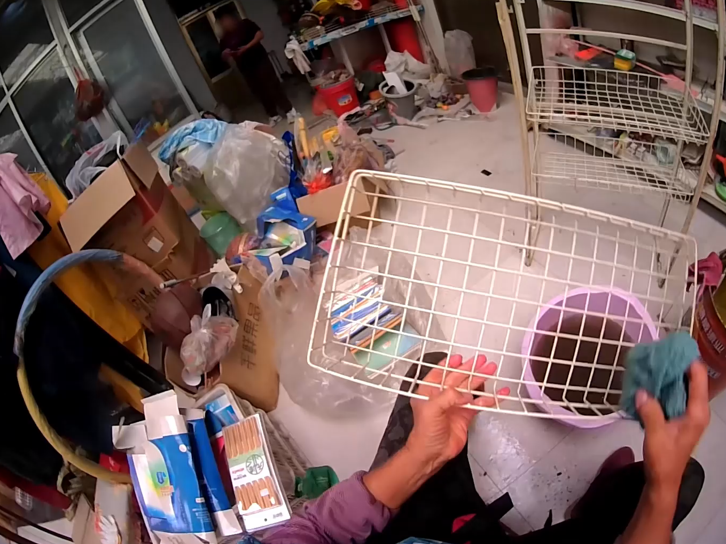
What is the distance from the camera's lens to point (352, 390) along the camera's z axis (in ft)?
2.77

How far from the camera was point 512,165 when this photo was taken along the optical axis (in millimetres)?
1405

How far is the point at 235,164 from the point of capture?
1.26 m

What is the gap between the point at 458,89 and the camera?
6.694ft

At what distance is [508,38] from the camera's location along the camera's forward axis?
0.51 m

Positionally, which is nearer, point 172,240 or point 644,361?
point 644,361

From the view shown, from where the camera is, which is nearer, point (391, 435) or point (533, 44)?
point (391, 435)

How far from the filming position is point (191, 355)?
2.720 ft

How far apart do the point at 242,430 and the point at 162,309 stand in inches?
19.39

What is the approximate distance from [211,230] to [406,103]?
58.42 inches

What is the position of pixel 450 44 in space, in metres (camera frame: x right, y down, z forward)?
(0.613, -1.640, 1.891)

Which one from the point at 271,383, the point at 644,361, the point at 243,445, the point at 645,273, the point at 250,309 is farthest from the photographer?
the point at 250,309

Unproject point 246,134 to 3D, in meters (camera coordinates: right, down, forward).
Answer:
(-0.503, -0.571, 1.247)

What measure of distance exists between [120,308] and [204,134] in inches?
38.10

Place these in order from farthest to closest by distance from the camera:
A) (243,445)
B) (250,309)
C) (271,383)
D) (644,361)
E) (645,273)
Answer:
(250,309), (271,383), (243,445), (645,273), (644,361)

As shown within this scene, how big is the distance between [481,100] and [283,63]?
4.21m

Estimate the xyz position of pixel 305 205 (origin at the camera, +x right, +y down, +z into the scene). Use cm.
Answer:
(-24.3, -27.4, 133.9)

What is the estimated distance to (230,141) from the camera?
48.50 inches

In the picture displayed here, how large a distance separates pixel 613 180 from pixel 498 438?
2.530 feet

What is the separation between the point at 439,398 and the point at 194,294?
1.00m

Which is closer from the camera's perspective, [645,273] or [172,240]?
[645,273]

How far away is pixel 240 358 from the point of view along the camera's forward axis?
997 millimetres

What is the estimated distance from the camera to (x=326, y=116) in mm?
2660
